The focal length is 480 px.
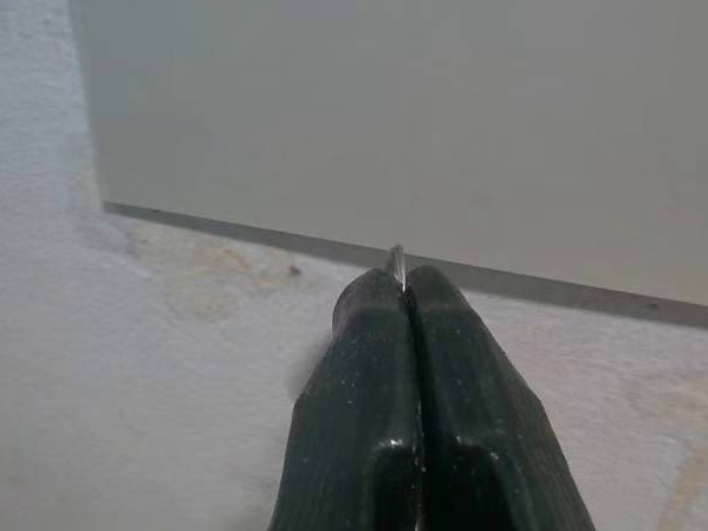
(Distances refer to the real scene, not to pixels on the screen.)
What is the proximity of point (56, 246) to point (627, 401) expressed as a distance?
0.246 m

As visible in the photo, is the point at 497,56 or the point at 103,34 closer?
the point at 497,56

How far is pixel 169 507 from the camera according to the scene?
28.7 centimetres

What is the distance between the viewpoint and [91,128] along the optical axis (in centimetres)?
18.5

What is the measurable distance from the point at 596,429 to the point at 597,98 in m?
0.116

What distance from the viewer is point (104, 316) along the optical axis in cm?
23.2

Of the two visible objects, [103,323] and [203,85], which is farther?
[103,323]

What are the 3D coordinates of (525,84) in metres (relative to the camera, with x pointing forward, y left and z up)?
(0.128, -0.046, 0.049)

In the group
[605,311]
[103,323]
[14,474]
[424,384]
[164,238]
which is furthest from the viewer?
[14,474]

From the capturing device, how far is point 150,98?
16.8cm

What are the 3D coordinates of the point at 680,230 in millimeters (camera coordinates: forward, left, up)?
(132, -91, 10)

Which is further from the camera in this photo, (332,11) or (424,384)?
(332,11)

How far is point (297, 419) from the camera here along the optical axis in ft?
0.211

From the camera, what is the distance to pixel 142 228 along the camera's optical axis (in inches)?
7.87

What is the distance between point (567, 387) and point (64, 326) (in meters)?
0.238

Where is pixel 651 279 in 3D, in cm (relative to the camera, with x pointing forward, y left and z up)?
(14.0, -8.8, -0.4)

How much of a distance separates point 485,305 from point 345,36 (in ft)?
0.315

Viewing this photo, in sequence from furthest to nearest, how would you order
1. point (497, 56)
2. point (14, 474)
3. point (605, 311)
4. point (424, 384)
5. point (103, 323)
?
point (14, 474)
point (103, 323)
point (605, 311)
point (497, 56)
point (424, 384)

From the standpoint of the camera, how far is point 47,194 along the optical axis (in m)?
0.209

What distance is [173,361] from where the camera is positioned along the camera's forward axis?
0.755 ft

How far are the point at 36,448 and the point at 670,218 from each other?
0.366 m

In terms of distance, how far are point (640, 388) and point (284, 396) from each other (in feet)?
0.461

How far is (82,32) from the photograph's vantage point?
167 millimetres
